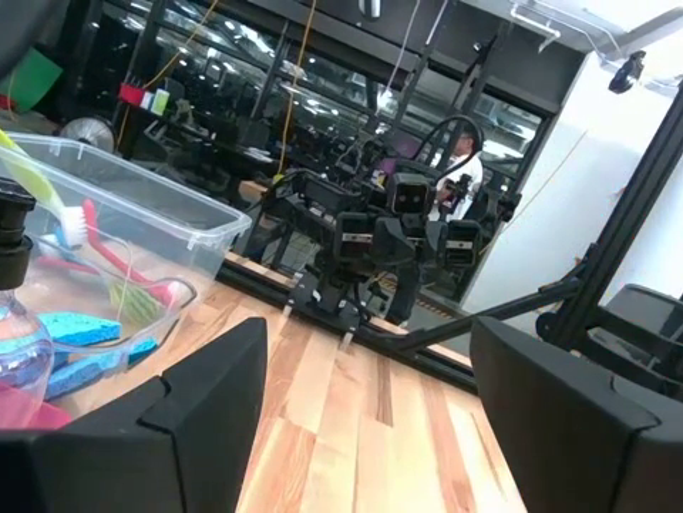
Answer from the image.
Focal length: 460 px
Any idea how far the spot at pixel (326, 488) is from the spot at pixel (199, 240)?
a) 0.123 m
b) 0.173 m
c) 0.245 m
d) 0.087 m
c
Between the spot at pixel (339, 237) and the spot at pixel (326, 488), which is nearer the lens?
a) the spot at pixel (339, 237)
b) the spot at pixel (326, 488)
b
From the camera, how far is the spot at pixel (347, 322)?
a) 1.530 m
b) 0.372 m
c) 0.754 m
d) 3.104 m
c
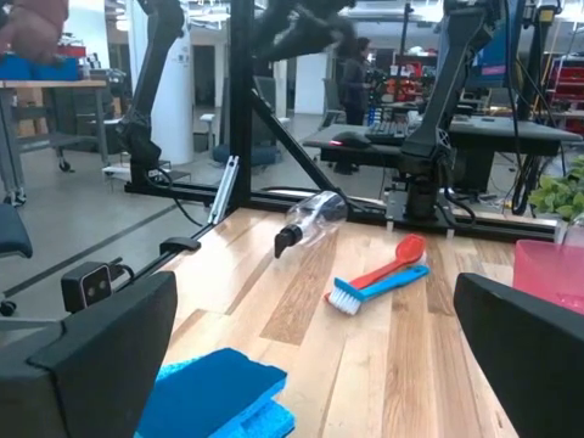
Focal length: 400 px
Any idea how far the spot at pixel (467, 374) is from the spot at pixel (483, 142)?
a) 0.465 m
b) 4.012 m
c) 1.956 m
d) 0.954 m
d
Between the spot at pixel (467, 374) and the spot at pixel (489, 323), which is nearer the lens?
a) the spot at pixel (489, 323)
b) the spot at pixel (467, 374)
a
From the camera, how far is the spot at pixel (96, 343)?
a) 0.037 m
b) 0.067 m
b
